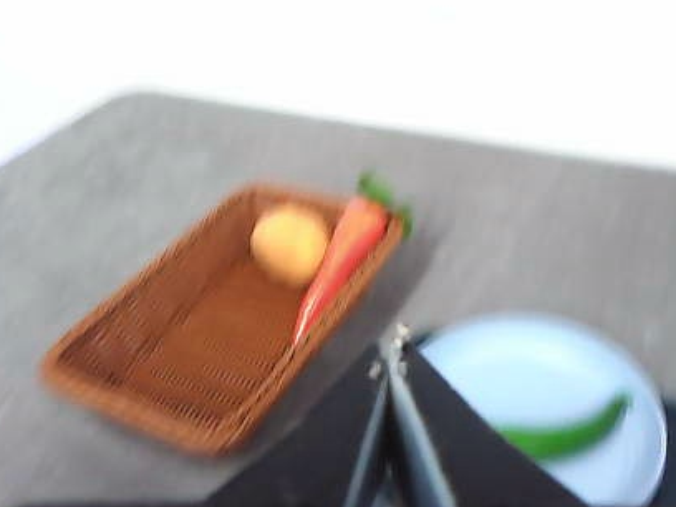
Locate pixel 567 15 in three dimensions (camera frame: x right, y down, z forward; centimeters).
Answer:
(23.6, -24.5, 74.7)

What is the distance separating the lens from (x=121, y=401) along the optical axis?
0.55 metres

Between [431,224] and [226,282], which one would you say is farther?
[431,224]

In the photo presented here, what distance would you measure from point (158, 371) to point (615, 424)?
36.6cm

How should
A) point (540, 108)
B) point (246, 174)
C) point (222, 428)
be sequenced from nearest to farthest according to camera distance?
point (222, 428) → point (540, 108) → point (246, 174)

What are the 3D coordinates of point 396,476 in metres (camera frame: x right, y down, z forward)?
(0.009, 0.034, 0.117)

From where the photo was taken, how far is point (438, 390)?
0.11m

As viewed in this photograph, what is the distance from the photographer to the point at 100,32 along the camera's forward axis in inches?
42.21

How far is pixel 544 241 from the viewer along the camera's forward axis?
0.72 m

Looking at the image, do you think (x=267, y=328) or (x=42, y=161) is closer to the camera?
(x=267, y=328)

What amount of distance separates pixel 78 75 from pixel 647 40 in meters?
0.81

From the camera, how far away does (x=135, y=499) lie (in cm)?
56.1

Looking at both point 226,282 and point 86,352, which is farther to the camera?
point 226,282

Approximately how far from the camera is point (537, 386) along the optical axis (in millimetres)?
571

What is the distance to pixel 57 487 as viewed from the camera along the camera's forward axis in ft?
1.90

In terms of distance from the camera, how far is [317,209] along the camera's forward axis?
2.310ft

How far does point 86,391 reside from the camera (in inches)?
22.14

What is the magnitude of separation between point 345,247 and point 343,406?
54.6cm

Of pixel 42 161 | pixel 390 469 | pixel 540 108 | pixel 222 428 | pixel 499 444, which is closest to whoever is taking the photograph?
pixel 499 444

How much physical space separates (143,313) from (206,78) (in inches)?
18.91

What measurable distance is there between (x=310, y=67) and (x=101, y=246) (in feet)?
1.11

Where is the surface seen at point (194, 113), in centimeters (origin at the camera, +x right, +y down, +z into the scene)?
(-19.8, -19.5, 104.4)

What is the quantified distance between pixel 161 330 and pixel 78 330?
7.4 centimetres
